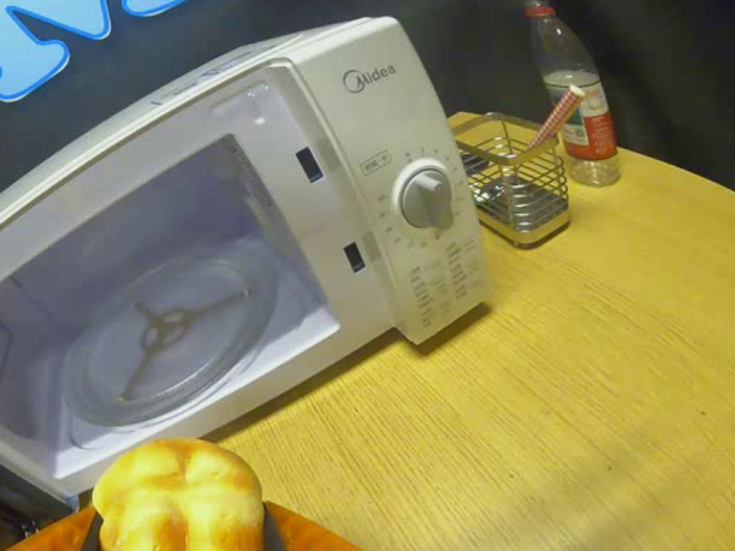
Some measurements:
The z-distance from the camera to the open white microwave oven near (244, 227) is 0.475 m.
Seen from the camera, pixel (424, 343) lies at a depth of 0.350 m.
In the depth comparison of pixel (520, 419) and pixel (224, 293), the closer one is pixel (520, 419).
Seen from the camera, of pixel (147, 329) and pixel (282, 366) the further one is pixel (147, 329).
